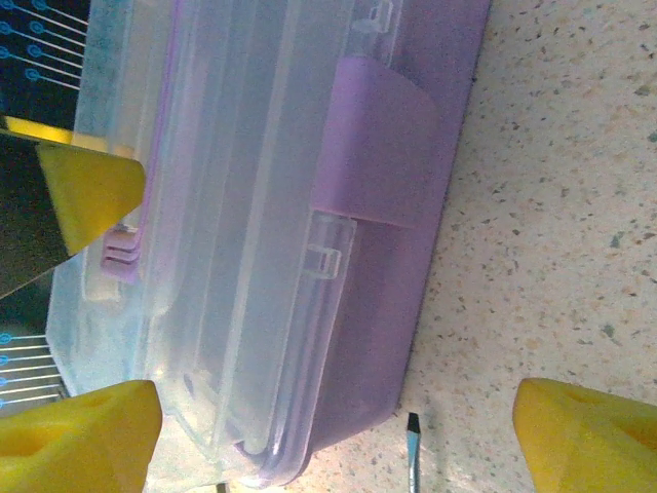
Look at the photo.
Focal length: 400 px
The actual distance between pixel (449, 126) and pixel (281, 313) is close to 0.110 m.
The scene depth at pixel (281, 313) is 0.132 m.
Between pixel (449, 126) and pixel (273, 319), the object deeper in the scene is pixel (449, 126).
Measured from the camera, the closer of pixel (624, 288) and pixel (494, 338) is pixel (624, 288).
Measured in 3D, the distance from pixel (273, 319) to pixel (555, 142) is 0.128 m.
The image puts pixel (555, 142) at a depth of 0.156 m.
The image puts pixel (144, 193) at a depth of 0.148 m.
